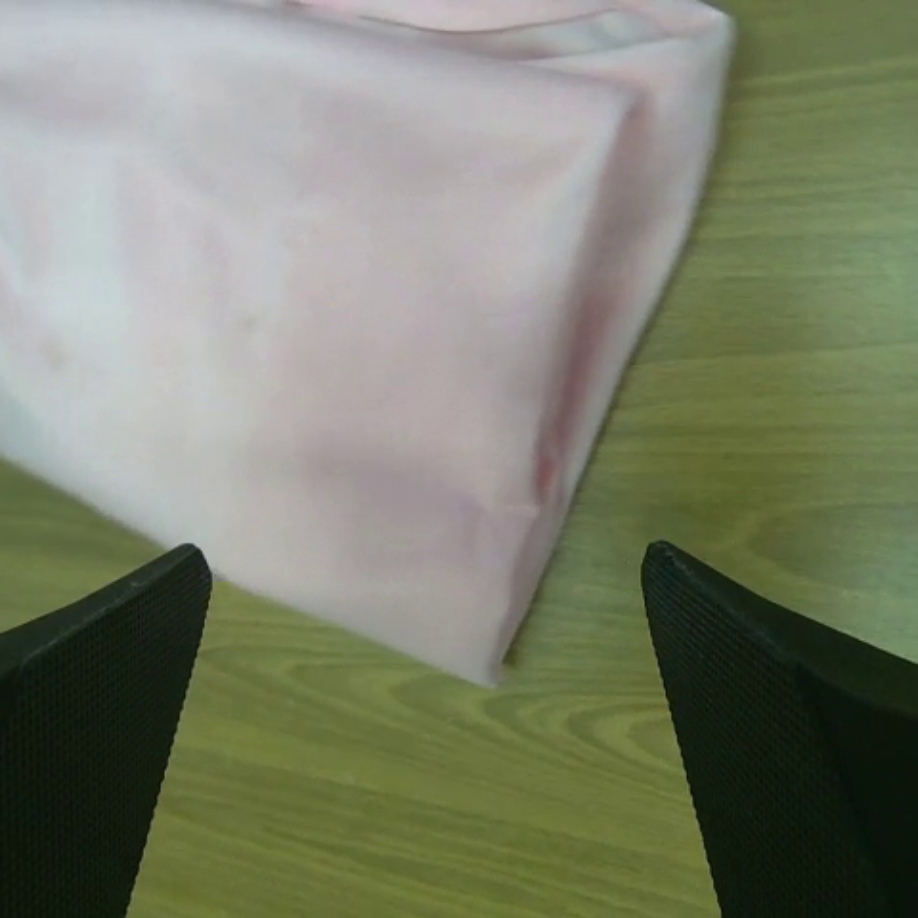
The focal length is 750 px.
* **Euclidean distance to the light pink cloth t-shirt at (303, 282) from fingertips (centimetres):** 12.4
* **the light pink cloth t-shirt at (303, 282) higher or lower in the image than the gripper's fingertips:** higher
